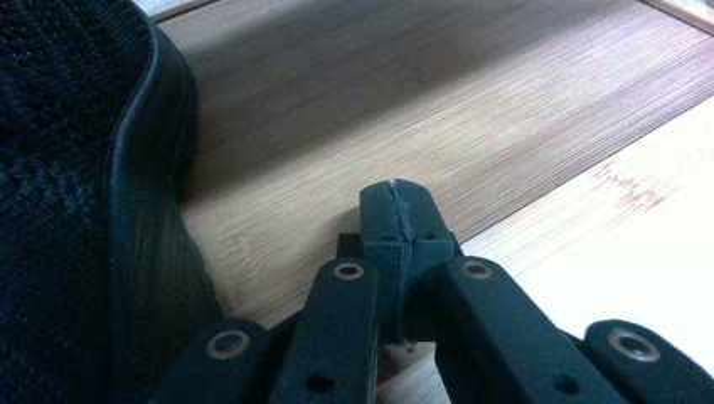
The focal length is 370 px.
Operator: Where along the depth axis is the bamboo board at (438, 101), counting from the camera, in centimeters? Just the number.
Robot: 14.5
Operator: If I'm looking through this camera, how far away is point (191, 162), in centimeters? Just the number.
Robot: 14.1
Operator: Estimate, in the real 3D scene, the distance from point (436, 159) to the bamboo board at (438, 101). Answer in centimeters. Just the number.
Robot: 2.9
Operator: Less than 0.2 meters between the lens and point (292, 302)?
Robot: yes
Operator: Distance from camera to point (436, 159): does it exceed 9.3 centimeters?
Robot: yes
